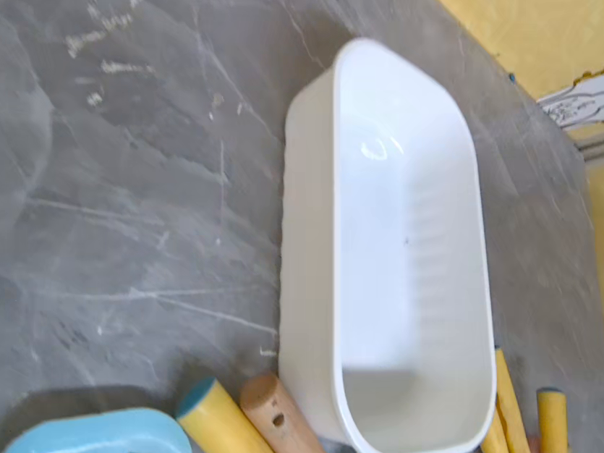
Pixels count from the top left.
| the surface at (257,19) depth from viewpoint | 341 millimeters |
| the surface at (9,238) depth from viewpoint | 218 millimeters |
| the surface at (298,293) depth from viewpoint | 286 millimeters |
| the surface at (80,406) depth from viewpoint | 225 millimeters |
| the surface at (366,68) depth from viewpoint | 325 millimeters |
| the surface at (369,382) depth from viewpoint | 345 millimeters |
